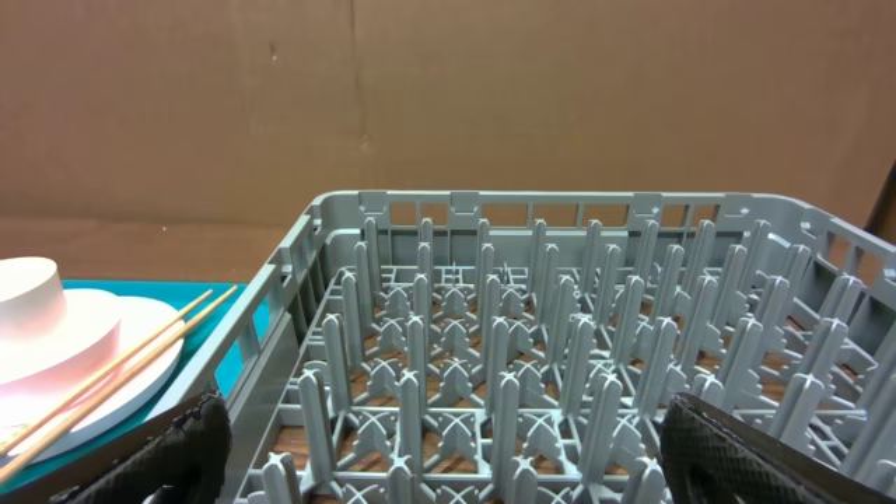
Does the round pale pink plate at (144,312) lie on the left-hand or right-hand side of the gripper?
left
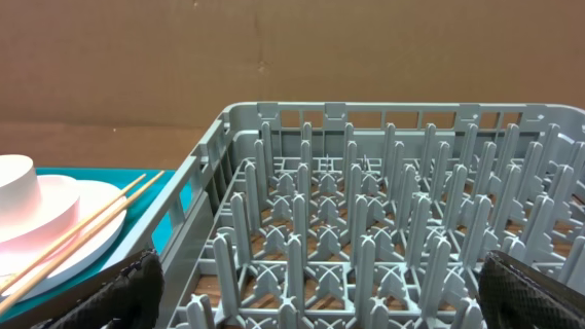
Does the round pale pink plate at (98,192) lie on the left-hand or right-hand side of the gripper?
left
